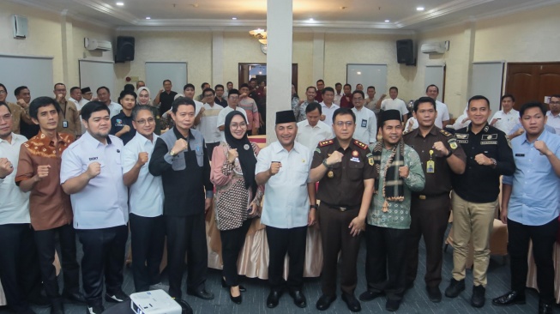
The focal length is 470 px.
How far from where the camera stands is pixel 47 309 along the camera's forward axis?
140 inches

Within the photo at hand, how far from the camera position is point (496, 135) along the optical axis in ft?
11.6

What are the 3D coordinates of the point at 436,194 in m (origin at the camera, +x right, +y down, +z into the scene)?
(1.19, 0.29, 3.55)

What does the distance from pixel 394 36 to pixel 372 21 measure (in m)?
1.32

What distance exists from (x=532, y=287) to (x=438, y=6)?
708 cm

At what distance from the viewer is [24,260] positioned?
3.35m

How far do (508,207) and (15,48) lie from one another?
803cm

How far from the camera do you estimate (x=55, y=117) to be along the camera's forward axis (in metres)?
3.23

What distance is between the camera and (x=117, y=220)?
3215 mm

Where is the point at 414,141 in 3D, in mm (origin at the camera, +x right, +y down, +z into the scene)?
(1048, -117, 3621)

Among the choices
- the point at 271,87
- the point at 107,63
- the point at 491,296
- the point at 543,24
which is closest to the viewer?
the point at 491,296

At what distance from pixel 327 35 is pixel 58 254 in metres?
10.5

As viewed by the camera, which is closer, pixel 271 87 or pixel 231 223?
pixel 231 223

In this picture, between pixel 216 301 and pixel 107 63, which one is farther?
pixel 107 63

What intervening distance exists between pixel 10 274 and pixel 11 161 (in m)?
0.79

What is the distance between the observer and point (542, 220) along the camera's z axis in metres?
3.40

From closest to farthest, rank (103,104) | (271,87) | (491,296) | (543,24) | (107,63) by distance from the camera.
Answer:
(103,104) < (491,296) < (271,87) < (543,24) < (107,63)

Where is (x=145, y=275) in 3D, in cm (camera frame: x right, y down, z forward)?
(-102, 90, 351)

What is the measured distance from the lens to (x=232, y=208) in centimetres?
355

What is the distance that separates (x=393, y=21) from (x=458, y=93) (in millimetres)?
2805

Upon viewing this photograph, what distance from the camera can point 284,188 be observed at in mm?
3463

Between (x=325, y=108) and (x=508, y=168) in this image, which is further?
(x=325, y=108)

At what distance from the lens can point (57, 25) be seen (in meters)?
9.41
